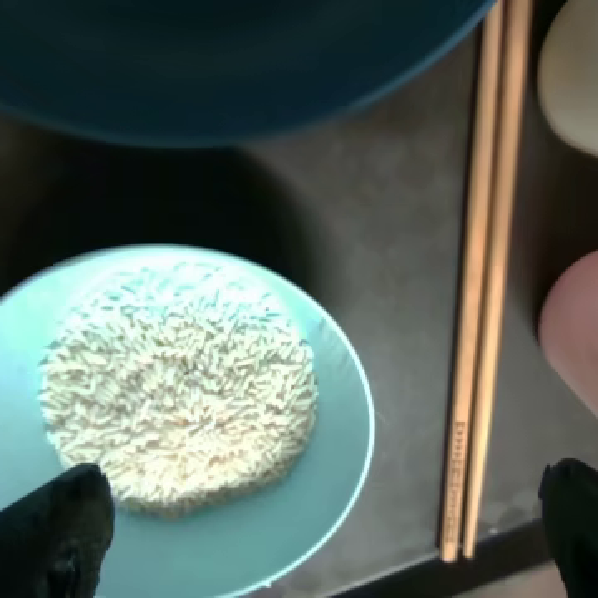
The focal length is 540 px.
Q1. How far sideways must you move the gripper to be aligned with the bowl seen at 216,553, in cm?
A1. left: 3.6 cm

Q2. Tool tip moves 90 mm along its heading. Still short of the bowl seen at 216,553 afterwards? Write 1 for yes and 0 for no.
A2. 0

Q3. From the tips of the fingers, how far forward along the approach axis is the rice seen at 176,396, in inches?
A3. 3.4 in

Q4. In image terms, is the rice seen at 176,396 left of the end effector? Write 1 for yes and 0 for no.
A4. 1

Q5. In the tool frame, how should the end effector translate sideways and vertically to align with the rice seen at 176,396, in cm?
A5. left: 5.1 cm and down: 4.3 cm

